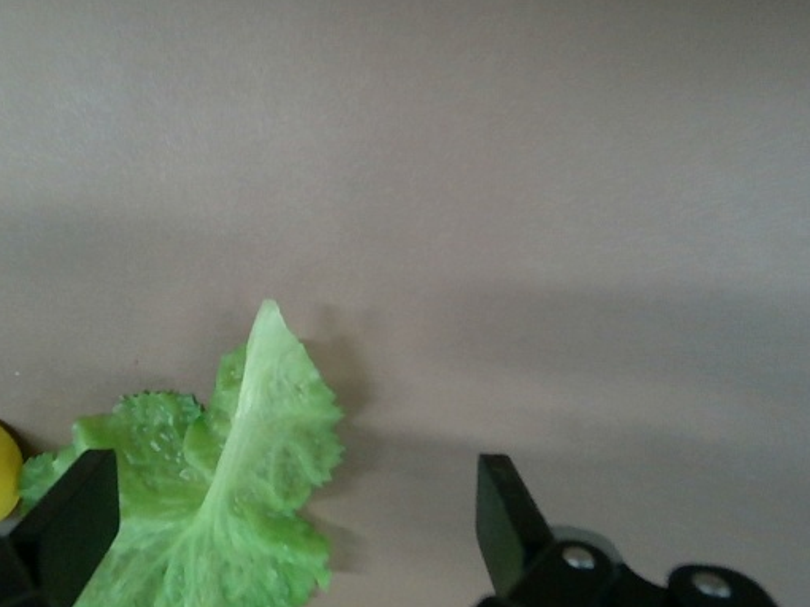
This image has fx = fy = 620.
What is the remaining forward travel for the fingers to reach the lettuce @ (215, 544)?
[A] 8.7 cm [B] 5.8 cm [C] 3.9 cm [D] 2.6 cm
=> B
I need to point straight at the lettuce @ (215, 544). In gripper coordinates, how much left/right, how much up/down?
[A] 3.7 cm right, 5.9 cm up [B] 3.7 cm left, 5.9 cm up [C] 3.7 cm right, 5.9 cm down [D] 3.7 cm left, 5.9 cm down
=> D
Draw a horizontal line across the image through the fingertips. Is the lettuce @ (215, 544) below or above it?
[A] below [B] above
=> A
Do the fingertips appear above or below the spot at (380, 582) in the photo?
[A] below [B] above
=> B
